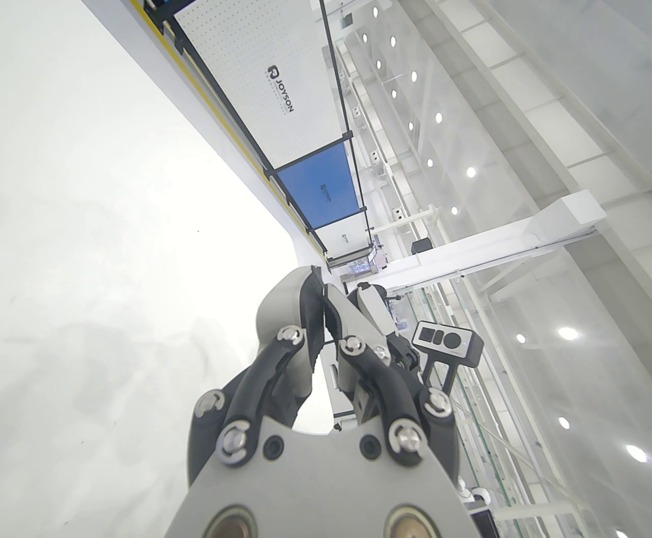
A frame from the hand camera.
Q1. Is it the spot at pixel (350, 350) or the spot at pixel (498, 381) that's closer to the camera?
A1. In the comparison between the spot at pixel (350, 350) and the spot at pixel (498, 381), the closer to the camera is the spot at pixel (350, 350).

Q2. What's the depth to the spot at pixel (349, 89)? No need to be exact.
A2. The depth of the spot at pixel (349, 89) is 4.9 metres.

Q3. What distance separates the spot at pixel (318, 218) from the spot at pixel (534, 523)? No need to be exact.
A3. The spot at pixel (318, 218) and the spot at pixel (534, 523) sit about 6.0 metres from each other.

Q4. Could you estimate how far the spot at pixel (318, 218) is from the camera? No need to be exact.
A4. In this image, the depth of the spot at pixel (318, 218) is roughly 3.3 metres.

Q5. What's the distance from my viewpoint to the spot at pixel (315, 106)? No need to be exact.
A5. From where the picture was taken, the spot at pixel (315, 106) is about 2.0 metres away.

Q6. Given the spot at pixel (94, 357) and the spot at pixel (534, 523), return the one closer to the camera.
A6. For the spot at pixel (94, 357) versus the spot at pixel (534, 523), closer to the camera is the spot at pixel (94, 357).

